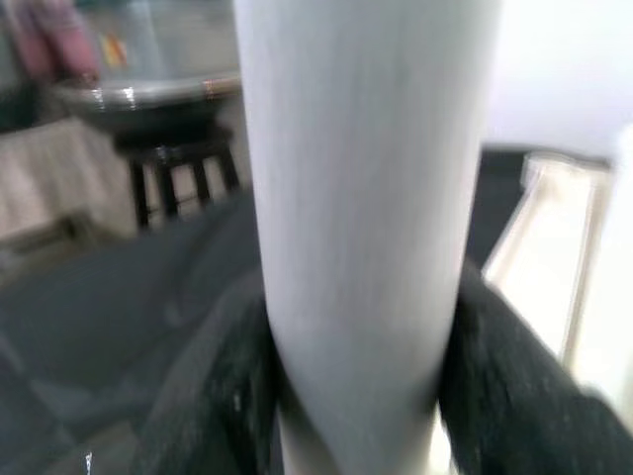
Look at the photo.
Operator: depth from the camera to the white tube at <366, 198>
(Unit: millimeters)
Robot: 51 millimeters
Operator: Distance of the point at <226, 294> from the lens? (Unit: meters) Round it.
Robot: 0.08 meters
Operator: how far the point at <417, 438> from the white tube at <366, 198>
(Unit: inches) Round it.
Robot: 2 inches
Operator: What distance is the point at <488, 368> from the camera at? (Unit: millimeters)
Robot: 63 millimeters
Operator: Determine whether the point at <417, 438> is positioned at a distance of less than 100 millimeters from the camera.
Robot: yes
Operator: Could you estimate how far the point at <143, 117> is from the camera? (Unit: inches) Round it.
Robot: 31 inches
